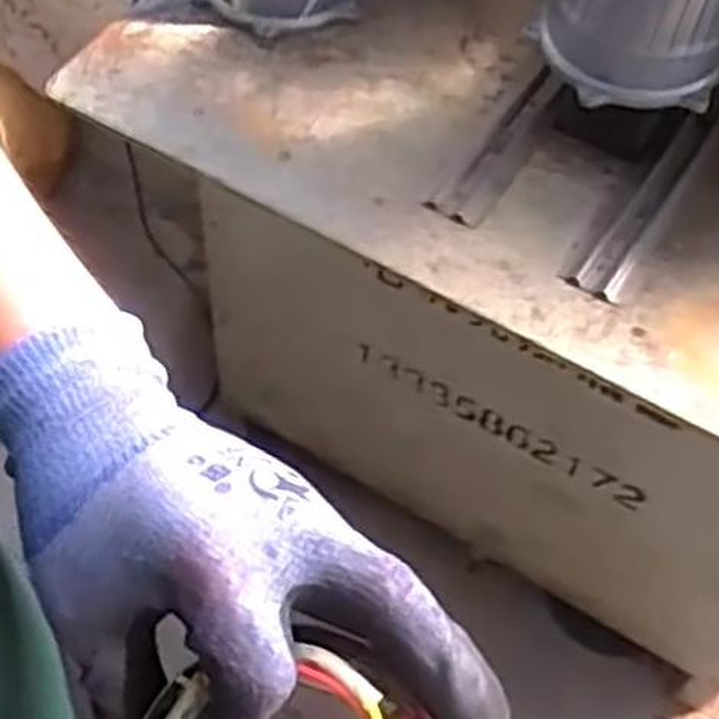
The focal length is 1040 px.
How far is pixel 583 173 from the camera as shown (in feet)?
2.897

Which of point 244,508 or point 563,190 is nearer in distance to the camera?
point 244,508

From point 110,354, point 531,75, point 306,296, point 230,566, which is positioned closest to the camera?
point 230,566

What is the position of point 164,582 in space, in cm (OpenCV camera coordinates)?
(-5.9, 6.7, 30.8)

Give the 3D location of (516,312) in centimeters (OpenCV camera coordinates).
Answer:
(11.7, -3.4, 79.5)

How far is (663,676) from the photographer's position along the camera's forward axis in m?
1.411

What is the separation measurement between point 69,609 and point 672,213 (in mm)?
658

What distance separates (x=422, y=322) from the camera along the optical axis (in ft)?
3.652

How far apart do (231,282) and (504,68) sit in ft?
1.478

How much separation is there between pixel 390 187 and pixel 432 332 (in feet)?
0.949

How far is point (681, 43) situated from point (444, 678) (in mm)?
601

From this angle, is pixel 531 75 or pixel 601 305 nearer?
pixel 601 305

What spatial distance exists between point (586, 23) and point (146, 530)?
61.7 cm

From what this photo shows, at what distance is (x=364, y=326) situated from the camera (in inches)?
46.88

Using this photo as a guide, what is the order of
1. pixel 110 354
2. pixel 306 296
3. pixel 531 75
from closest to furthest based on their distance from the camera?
1. pixel 110 354
2. pixel 531 75
3. pixel 306 296

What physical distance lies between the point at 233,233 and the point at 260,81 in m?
0.292

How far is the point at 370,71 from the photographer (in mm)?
932

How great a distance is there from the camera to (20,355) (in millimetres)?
350

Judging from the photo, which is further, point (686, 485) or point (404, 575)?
point (686, 485)

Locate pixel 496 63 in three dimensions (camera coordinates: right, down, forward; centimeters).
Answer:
(11.9, -25.8, 94.3)

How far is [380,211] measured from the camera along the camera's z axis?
0.848 m

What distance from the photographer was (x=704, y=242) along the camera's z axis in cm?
84.2

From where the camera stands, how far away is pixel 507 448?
1204 mm
